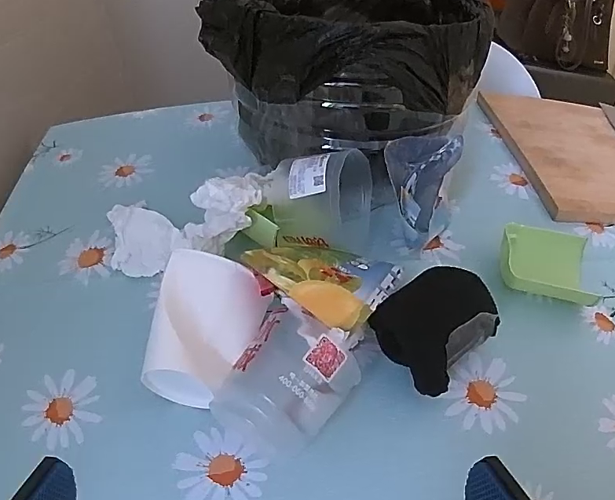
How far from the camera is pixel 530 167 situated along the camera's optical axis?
0.499 meters

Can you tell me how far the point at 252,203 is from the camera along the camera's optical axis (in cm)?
36.2

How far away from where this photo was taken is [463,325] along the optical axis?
299mm

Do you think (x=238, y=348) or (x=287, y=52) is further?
(x=287, y=52)

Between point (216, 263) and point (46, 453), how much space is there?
0.595 ft

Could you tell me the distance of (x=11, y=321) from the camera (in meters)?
0.363

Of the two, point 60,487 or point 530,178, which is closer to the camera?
point 60,487

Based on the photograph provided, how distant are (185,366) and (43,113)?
1.914ft

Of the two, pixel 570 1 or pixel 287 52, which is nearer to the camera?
pixel 287 52

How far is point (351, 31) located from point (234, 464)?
0.302 metres

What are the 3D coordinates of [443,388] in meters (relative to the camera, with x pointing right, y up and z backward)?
(0.090, -0.088, -0.300)

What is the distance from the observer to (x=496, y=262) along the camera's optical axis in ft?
1.349

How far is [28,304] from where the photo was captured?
37.6cm

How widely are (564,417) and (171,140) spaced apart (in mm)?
496

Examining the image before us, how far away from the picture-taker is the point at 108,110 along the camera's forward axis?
960 mm

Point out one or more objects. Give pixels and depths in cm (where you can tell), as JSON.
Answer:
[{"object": "clear plastic bottle", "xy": [292, 385]}, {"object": "black scrubber", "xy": [433, 319], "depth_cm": 30.2}, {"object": "clear cup", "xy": [323, 189]}, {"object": "black bag", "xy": [343, 52], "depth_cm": 32.5}, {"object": "white paper cup", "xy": [195, 319], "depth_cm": 30.4}]

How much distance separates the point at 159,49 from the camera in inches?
55.61

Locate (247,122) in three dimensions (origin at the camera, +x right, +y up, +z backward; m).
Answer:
(-0.052, 0.117, -0.430)
